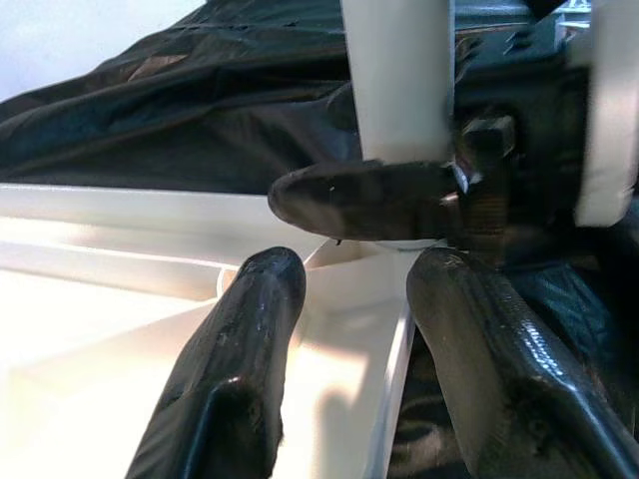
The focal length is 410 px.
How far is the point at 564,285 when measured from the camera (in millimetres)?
184

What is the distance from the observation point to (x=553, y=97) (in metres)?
0.10

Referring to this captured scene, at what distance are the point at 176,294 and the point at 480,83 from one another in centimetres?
17.8

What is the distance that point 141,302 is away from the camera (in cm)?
22.3

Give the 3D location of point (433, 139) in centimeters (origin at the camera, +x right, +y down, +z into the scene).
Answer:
(3.4, -3.1, 12.5)

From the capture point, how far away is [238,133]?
1.176 ft

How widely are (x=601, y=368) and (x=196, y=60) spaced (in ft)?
1.81

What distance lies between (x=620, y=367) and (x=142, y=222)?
9.94 inches

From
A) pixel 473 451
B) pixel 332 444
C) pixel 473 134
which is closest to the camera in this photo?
pixel 473 451

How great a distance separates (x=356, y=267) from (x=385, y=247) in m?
0.02

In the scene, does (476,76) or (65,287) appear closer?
(476,76)

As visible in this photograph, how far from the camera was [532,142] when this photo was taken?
10.4 centimetres

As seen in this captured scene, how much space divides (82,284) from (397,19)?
0.761ft

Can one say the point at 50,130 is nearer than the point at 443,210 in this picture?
No

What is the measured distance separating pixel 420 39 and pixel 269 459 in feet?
0.35

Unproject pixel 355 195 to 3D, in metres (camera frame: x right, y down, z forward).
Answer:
(0.010, -0.013, 0.124)

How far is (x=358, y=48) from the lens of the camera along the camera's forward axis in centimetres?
12.0

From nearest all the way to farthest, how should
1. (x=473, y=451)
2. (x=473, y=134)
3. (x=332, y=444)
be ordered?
(x=473, y=451), (x=473, y=134), (x=332, y=444)

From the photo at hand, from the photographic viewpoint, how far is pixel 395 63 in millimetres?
116

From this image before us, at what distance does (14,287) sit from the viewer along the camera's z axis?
25.5cm

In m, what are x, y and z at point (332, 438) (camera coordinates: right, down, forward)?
(0.004, 0.074, 0.150)

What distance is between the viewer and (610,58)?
0.09 m

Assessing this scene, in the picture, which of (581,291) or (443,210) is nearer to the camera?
(443,210)
